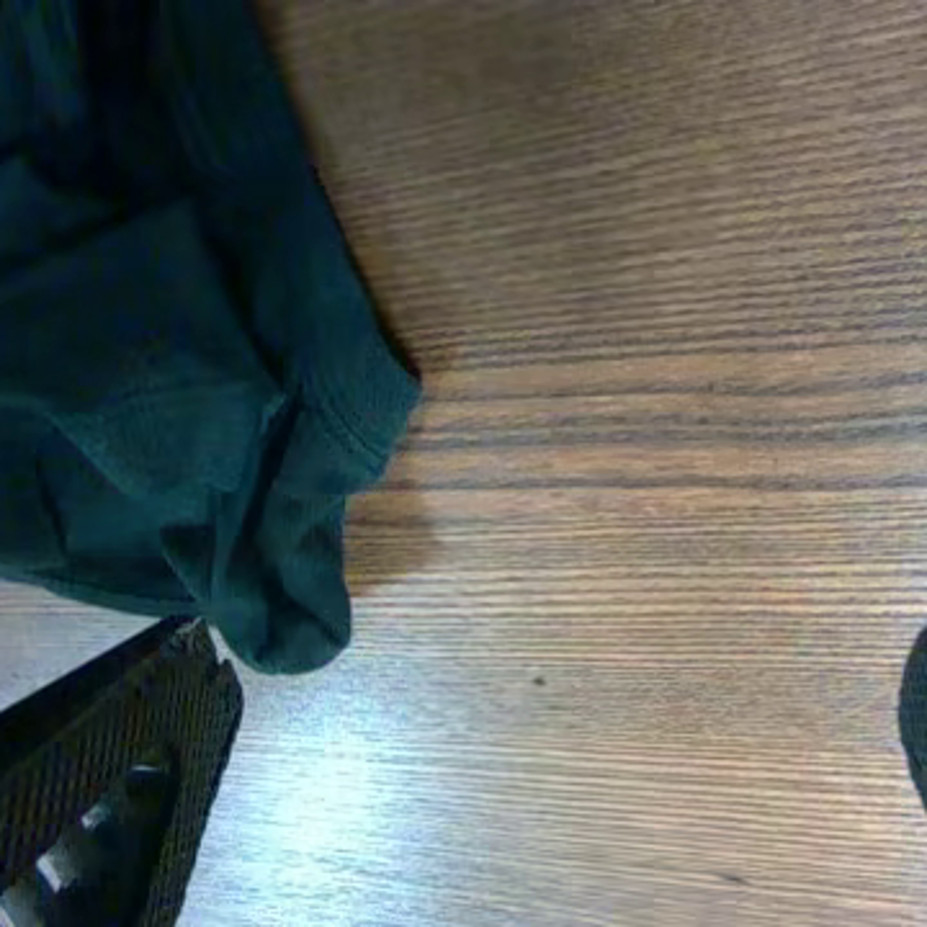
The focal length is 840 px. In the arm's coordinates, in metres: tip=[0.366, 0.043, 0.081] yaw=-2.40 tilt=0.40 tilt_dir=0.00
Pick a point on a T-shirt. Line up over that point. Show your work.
T-shirt: pixel (83, 390)
Going straight down, the gripper lands at: (695, 554)
Gap right in the image ~ -0.119 m
Gap up in the image ~ 0.036 m
Image right, in the arm's axes = (cos(yaw), sin(yaw)) = (cos(-2.40), sin(-2.40)) = (-0.737, -0.675)
Image up, in the arm's axes = (-sin(yaw), cos(yaw)) = (0.675, -0.737)
Move = gap right * image right + gap up * image up = -0.119 * (-0.737, -0.675) + 0.036 * (0.675, -0.737) = (0.112, 0.054) m
Target = tip + move = (0.366, 0.043) + (0.112, 0.054) = (0.478, 0.097) m
Length of the move = sqrt(0.112**2 + 0.054**2) = 0.124 m
Lined up already (within 0.02 m)? 0.124 >= 0.02, so no
